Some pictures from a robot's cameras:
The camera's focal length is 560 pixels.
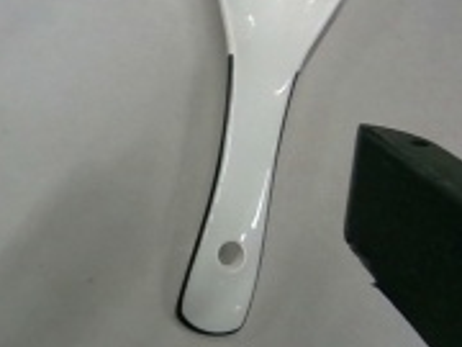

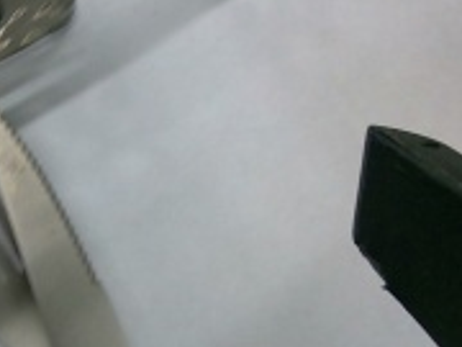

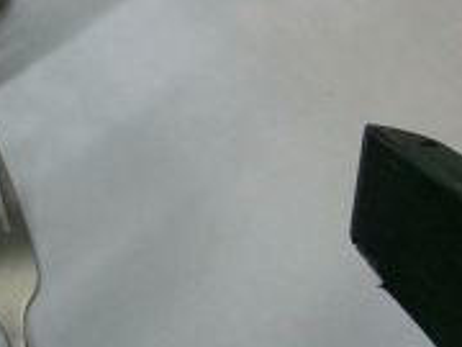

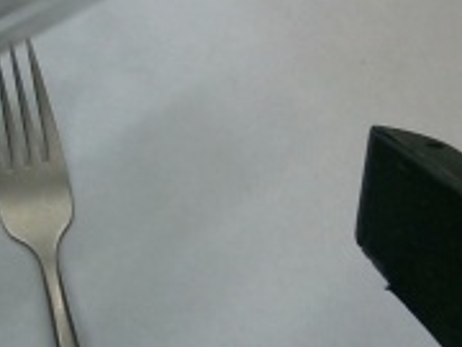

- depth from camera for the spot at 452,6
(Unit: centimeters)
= 24.2
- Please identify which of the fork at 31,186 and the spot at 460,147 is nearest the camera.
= fork at 31,186
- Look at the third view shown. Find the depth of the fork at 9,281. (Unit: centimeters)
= 16.3
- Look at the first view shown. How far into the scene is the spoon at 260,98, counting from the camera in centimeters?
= 15.6
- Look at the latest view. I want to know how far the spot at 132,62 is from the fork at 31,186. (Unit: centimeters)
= 5.7
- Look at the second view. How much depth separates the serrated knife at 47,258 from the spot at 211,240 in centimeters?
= 2.9
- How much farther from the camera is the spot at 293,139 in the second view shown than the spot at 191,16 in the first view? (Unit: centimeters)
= 5.9
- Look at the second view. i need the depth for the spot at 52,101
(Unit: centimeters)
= 18.9
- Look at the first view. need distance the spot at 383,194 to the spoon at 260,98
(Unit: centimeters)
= 6.6
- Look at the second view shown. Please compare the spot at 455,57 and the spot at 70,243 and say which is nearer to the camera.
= spot at 70,243
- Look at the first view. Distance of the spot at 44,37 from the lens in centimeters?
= 14.4
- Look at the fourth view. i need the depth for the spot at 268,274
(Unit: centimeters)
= 18.2
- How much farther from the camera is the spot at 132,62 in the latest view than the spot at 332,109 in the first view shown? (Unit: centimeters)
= 2.8
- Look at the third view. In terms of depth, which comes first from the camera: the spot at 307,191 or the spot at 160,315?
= spot at 160,315
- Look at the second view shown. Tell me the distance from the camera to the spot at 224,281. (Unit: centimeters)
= 19.7
